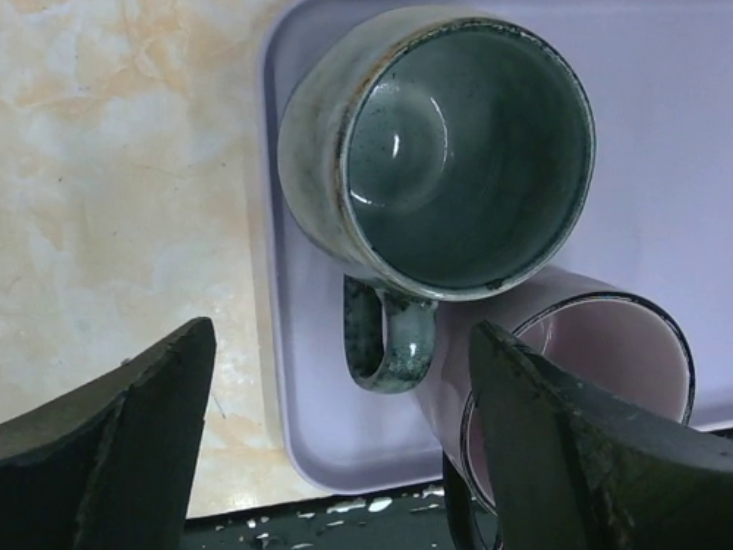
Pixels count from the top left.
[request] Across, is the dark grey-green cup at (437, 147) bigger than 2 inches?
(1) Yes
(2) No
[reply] 1
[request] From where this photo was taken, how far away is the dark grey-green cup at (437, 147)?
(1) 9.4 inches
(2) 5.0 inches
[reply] 1
